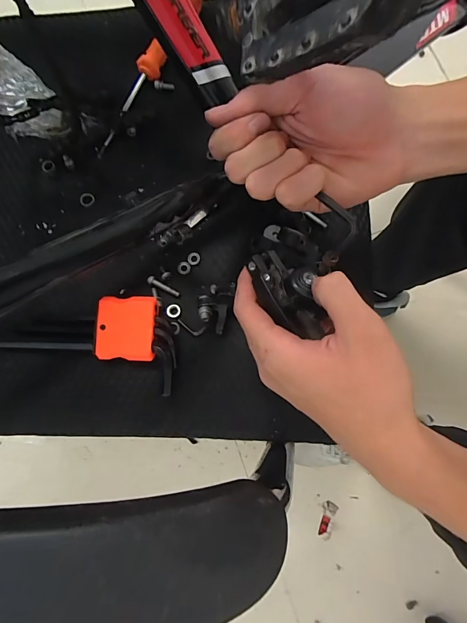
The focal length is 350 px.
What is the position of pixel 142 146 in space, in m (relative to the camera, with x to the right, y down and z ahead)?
(-0.092, -0.167, 0.354)

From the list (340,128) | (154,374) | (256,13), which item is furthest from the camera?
(154,374)

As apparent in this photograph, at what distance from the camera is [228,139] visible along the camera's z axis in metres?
0.21

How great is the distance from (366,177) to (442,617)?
0.86 metres

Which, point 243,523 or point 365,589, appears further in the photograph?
point 365,589

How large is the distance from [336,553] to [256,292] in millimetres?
689

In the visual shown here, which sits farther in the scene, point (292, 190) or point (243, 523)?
point (292, 190)

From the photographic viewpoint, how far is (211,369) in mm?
310

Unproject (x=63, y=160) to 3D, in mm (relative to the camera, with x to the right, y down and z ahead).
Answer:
(-172, -153, 354)

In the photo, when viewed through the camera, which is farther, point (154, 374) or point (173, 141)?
point (173, 141)

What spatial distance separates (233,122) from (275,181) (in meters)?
0.04

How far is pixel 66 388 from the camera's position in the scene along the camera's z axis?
317 mm

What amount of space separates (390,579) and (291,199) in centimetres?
80.0

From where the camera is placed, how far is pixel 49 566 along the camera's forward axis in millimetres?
107

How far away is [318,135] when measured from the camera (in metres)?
0.21

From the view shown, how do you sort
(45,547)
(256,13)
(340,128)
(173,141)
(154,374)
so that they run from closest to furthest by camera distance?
1. (45,547)
2. (256,13)
3. (340,128)
4. (154,374)
5. (173,141)

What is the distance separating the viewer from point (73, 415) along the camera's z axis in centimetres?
32.0

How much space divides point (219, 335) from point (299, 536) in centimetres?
57.7

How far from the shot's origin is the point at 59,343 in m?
0.31

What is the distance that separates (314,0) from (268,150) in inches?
2.70

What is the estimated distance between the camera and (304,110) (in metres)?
0.20

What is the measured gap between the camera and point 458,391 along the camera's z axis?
721 mm

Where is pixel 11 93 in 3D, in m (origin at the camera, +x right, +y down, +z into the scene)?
(-0.218, -0.214, 0.343)
